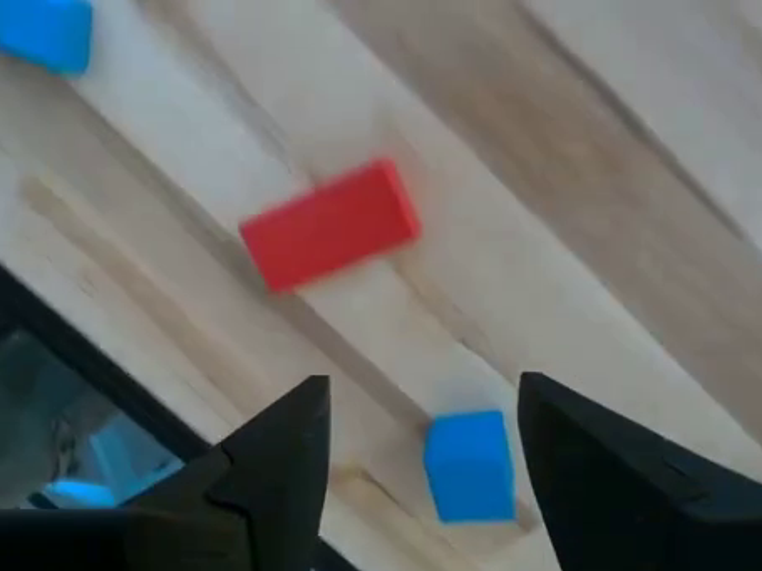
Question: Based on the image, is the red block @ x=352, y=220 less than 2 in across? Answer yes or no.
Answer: yes

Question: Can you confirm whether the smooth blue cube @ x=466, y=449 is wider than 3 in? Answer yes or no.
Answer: no

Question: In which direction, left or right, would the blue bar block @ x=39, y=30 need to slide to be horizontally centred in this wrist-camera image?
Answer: right

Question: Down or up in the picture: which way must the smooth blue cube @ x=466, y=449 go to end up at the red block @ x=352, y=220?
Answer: up

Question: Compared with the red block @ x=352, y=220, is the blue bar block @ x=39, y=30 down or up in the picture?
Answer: up

